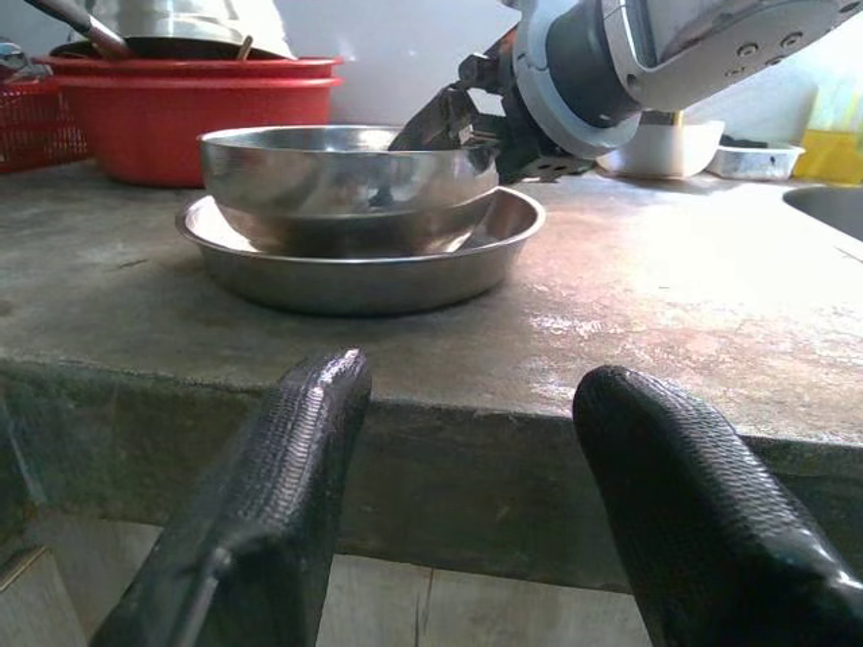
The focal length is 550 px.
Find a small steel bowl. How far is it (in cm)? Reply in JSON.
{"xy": [286, 182], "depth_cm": 20.6}
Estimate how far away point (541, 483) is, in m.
0.181
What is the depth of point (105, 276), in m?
0.277
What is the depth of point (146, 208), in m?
0.413
